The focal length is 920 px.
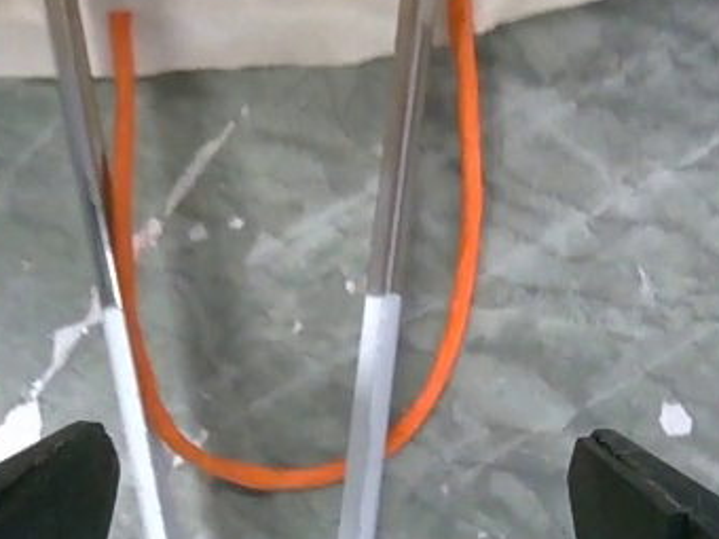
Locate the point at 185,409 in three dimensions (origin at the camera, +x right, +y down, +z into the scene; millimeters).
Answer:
(-39, 31, 202)

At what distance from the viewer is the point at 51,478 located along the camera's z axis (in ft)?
0.410

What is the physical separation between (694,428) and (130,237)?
0.428 feet

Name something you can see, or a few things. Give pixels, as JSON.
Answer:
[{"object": "orange cord handle", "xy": [288, 478]}]

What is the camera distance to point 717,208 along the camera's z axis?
19.9 centimetres

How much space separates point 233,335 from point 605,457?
10.0 cm

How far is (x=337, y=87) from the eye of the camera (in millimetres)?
207

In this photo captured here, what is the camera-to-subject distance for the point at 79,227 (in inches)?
8.20

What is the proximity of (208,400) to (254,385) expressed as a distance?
0.036 ft

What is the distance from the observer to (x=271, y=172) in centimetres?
20.6

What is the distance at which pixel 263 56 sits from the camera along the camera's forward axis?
209 millimetres

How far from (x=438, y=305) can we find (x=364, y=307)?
16mm

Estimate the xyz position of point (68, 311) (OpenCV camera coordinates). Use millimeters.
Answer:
(-65, 10, 207)

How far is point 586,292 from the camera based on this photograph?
199 mm

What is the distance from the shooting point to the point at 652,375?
0.196 meters
